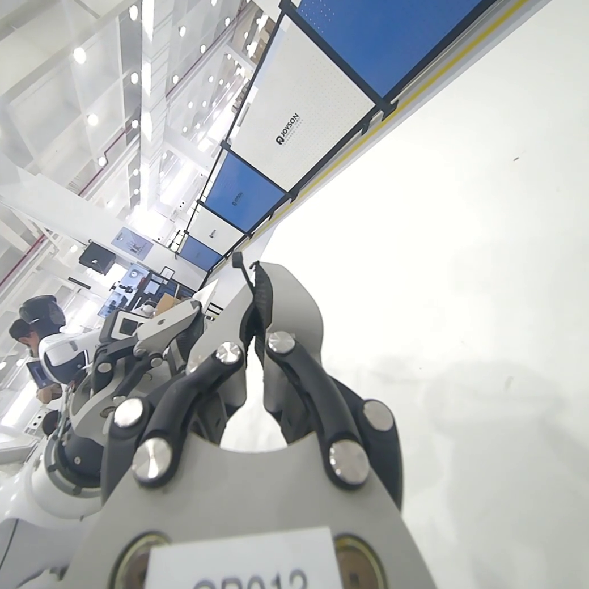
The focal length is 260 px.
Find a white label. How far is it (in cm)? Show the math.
Pixel: (294, 564)
Endpoints: (148, 562), (337, 562)
Size in pixels = 337 - 148 = 189 px
Real size ≈ 3.4 cm
Distance = focal length × real size / size in pixels = 260 × 3.4 / 189 = 4.7 cm
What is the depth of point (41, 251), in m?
4.98
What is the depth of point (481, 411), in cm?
14.0
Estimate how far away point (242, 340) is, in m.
0.10
